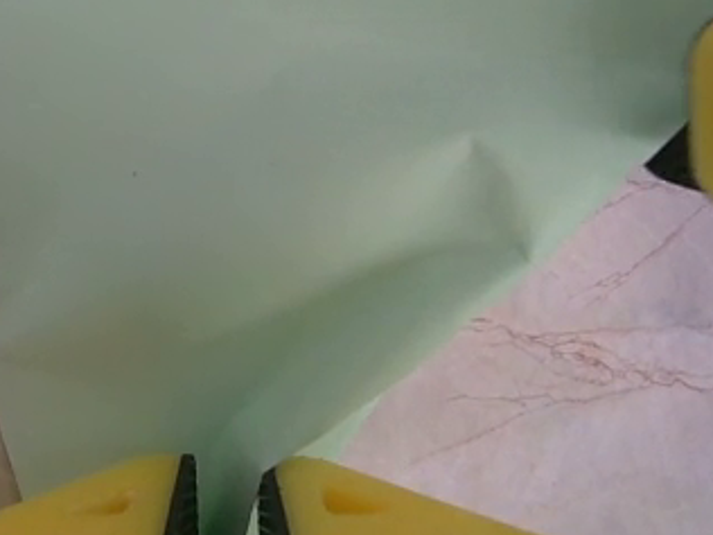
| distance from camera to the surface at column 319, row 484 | 8.3 cm |
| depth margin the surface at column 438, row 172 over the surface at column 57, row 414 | 2.0 cm |
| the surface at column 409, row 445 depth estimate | 12.6 cm |
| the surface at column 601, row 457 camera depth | 15.6 cm |
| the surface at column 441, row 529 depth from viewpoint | 7.6 cm |
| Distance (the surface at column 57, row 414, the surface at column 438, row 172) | 5.3 cm |
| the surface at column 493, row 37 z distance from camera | 11.1 cm |
